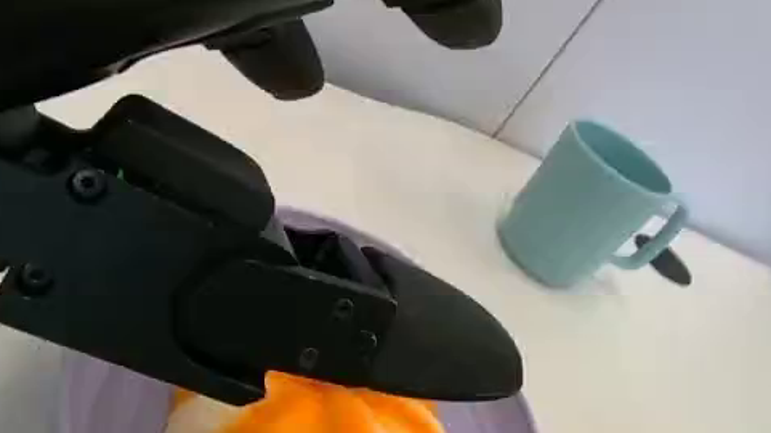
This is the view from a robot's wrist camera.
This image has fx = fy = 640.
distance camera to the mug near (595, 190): 38 cm.
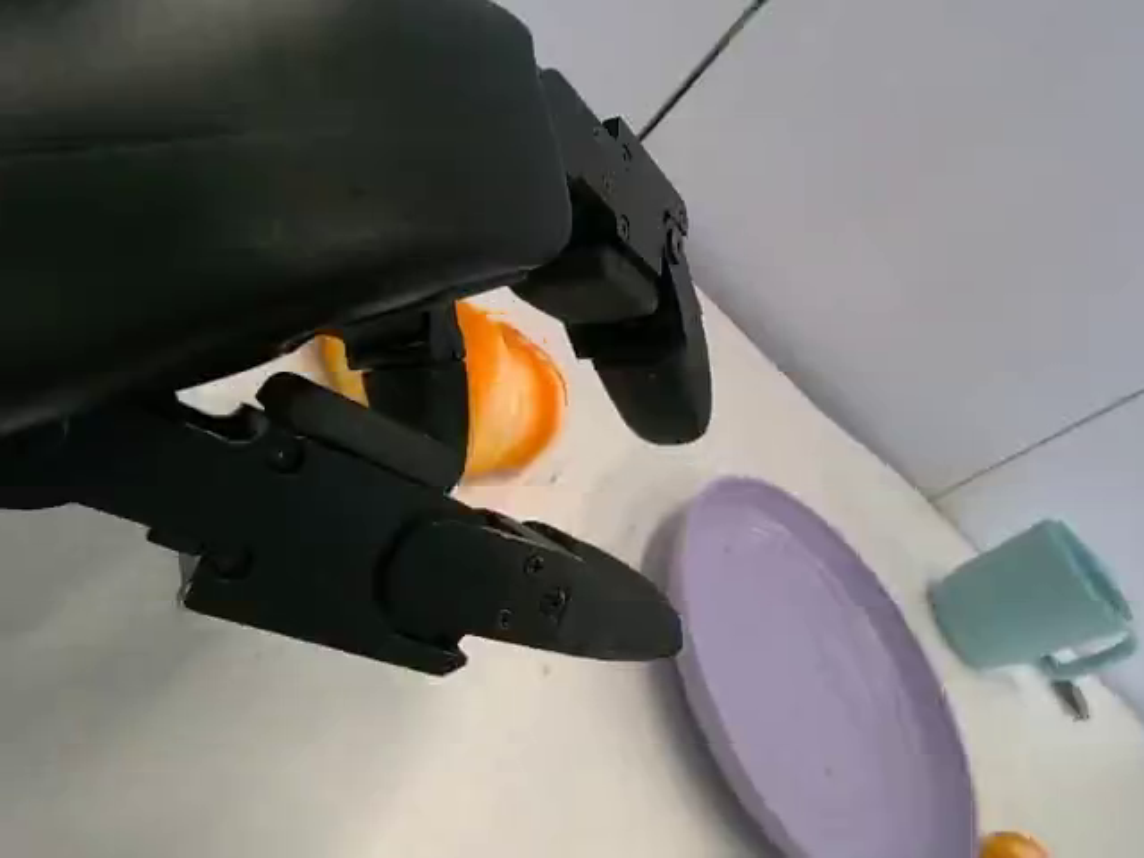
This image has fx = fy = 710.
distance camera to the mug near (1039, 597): 44 cm.
